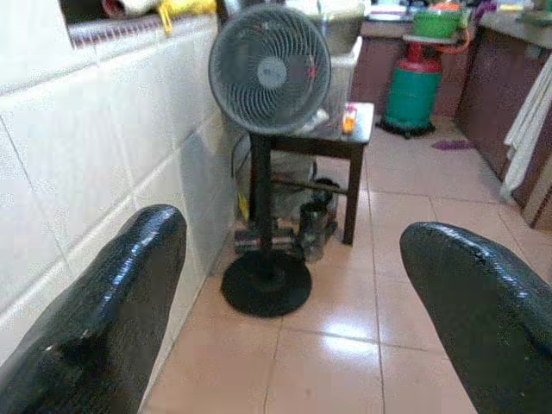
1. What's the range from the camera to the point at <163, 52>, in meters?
About 0.705m
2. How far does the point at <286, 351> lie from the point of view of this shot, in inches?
About 36.6in
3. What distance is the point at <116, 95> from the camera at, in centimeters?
About 57.6cm
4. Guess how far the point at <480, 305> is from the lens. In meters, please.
About 0.071m
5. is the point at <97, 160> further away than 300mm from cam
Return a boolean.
True
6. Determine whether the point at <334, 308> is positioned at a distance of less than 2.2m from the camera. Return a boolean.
True
